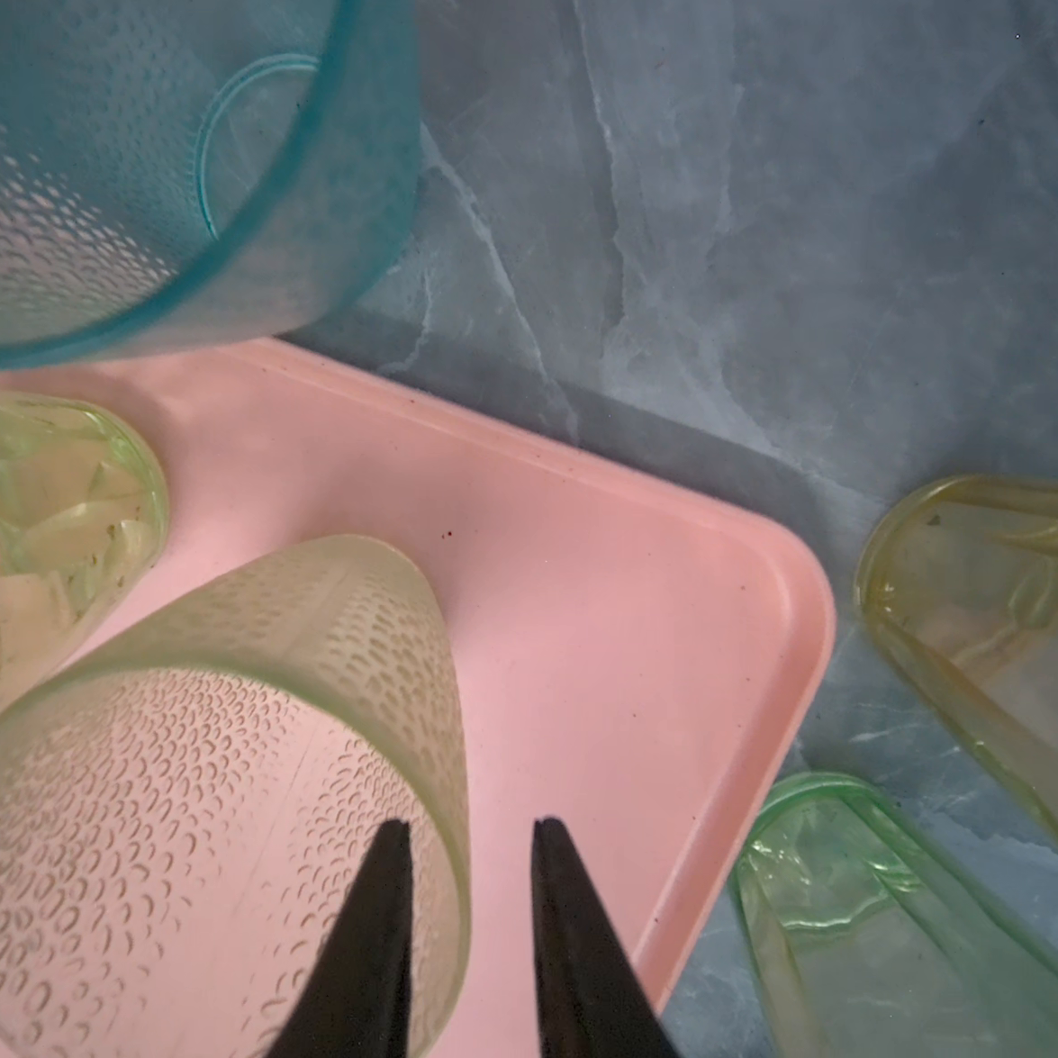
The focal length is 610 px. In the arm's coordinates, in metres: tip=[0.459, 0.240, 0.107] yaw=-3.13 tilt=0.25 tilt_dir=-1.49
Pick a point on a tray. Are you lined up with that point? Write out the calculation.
Tray: pixel (637, 606)
Spot straight below the gripper: (487, 855)
Offset right in the image ≈ 0.042 m
Offset up in the image ≈ 0.007 m
Image right, in the arm's axes = (cos(yaw), sin(yaw)) = (cos(-3.13), sin(-3.13)) = (-1.000, -0.012)
Image up, in the arm's axes = (-sin(yaw), cos(yaw)) = (0.012, -1.000)
Move = offset right * image right + offset up * image up = 0.042 * (-1.000, -0.012) + 0.007 * (0.012, -1.000) = (-0.042, -0.008) m
Target = tip + move = (0.459, 0.240) + (-0.042, -0.008) = (0.417, 0.232) m
Distance to move = sqrt((-0.042)^2 + (-0.008)^2) = 0.043 m
Lined up (within 0.02 m)? 0.043 >= 0.02, so no
